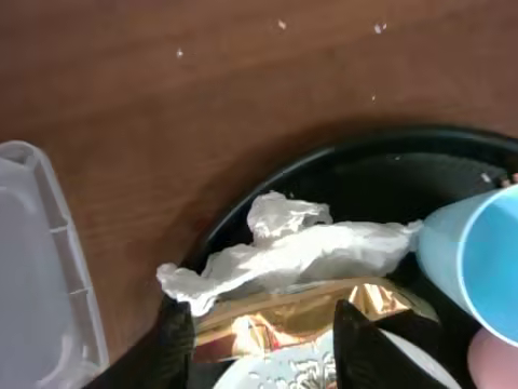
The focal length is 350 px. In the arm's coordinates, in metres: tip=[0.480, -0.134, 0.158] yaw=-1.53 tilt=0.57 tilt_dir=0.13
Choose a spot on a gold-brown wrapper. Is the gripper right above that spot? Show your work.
Gold-brown wrapper: at (261, 323)
Where the gripper would land: (276, 274)
Offset right in the image ≈ -0.008 m
Offset up in the image ≈ -0.025 m
Image right, in the arm's axes = (cos(yaw), sin(yaw)) = (cos(-1.53), sin(-1.53)) = (0.041, -0.999)
Image up, in the arm's axes = (-sin(yaw), cos(yaw)) = (0.999, 0.041)
Move = offset right * image right + offset up * image up = -0.008 * (0.041, -0.999) + (-0.025) * (0.999, 0.041) = (-0.025, 0.007) m
New position = tip + move = (0.480, -0.134) + (-0.025, 0.007) = (0.455, -0.127) m
Distance to move = sqrt((-0.025)^2 + 0.007^2) = 0.026 m
Lined up (within 0.02 m)? 0.026 >= 0.02, so no
